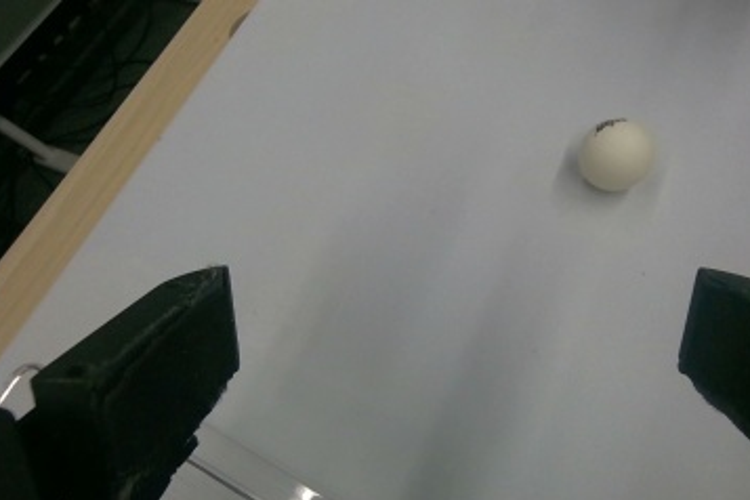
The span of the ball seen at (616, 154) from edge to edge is 37mm.
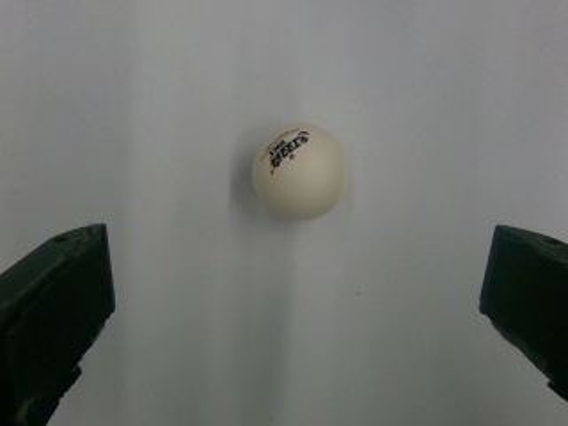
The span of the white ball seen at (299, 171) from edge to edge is 37mm.
